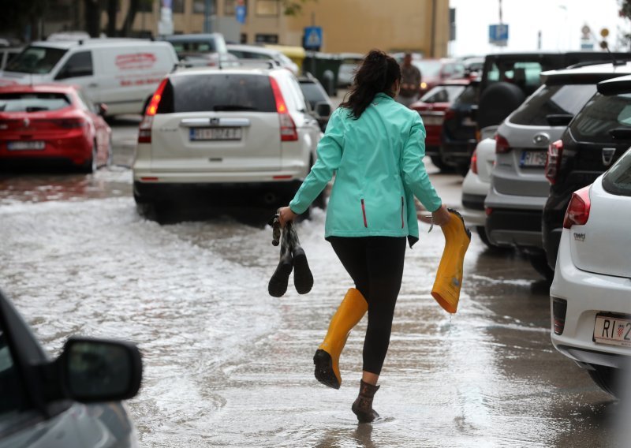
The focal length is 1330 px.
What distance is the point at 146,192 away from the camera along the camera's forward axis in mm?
13688

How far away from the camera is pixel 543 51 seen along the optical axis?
623 inches

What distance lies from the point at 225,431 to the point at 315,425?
16.4 inches

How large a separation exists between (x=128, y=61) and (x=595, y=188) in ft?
83.8

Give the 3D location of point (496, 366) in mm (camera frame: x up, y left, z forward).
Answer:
(-788, -1002, 7348)

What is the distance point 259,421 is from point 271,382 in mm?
767

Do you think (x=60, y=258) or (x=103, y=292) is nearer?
(x=103, y=292)

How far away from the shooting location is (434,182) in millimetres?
19953

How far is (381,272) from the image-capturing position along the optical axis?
6117mm

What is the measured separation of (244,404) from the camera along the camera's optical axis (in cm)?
646

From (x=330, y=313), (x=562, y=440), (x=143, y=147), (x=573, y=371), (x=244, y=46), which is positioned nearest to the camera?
(x=562, y=440)

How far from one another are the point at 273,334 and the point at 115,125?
83.1 feet

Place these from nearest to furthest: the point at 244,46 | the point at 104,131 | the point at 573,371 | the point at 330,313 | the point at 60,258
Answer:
the point at 573,371 → the point at 330,313 → the point at 60,258 → the point at 104,131 → the point at 244,46

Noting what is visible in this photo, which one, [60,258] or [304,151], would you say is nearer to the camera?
[60,258]

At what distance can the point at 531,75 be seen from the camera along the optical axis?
17094mm

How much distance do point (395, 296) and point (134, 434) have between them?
3.25m

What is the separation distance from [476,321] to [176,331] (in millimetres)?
1983

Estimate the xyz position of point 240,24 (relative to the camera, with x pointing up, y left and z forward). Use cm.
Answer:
(887, 334, 5891)

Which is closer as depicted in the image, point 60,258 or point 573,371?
point 573,371

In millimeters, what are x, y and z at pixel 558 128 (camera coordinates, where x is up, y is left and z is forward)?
(707, -1803, 9867)

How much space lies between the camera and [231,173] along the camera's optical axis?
1364cm

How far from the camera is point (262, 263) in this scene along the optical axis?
11227mm

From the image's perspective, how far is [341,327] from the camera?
6254 millimetres
